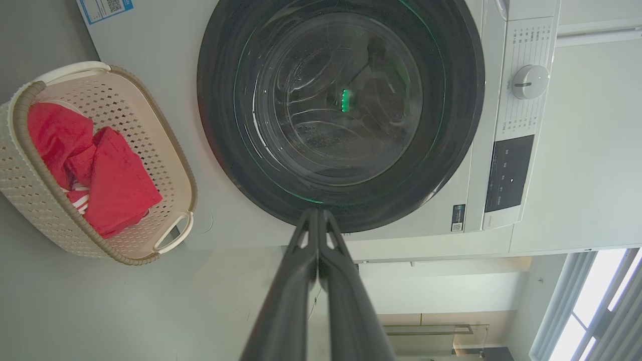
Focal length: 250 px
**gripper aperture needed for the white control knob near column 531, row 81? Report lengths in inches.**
2.5 inches.

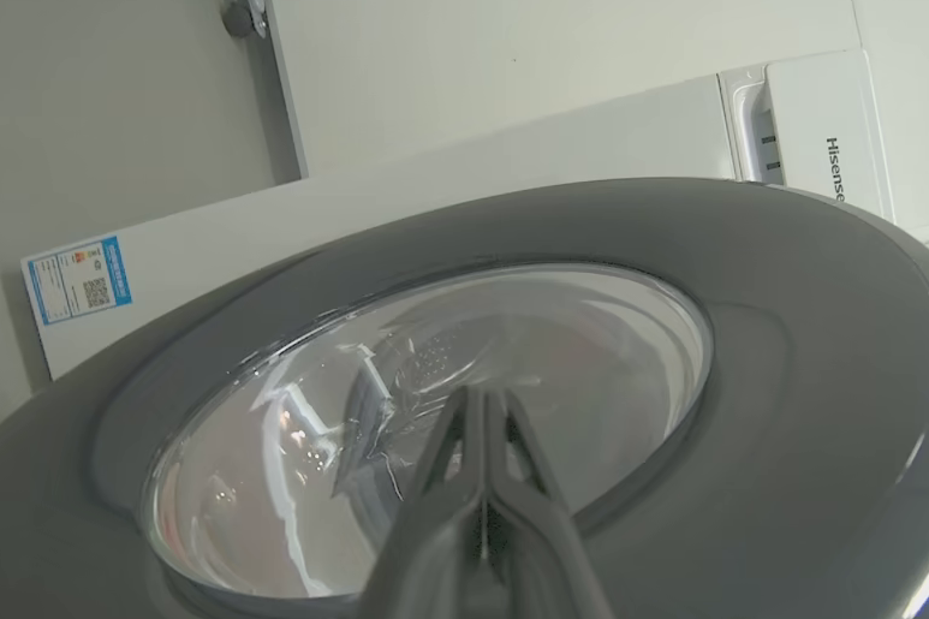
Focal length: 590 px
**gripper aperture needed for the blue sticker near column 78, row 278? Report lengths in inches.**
3.5 inches.

